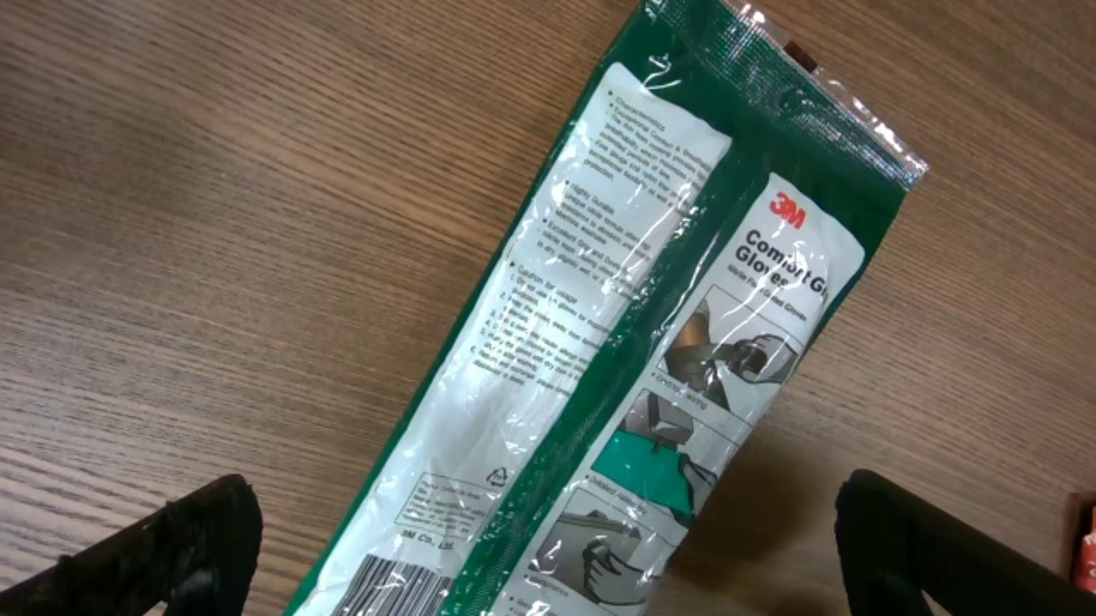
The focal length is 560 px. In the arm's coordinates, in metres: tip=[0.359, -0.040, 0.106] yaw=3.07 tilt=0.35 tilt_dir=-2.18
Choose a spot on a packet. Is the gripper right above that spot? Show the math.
Packet: at (651, 343)
Going straight down, the gripper lands at: (493, 359)
Gap right in the image ≈ 0.060 m
Gap up in the image ≈ 0.003 m
Image right, in the arm's axes = (cos(yaw), sin(yaw)) = (cos(3.07), sin(3.07)) = (-0.997, 0.072)
Image up, in the arm's axes = (-sin(yaw), cos(yaw)) = (-0.072, -0.997)
Move = gap right · image right + gap up · image up = 0.060 · (-0.997, 0.072) + 0.003 · (-0.072, -0.997) = (-0.060, 0.001) m
New position = tip + move = (0.359, -0.040) + (-0.060, 0.001) = (0.299, -0.039) m
Length of the move = √((-0.060)² + 0.001²) = 0.060 m
Lined up (within 0.02 m)? 0.060 ≥ 0.02, so no
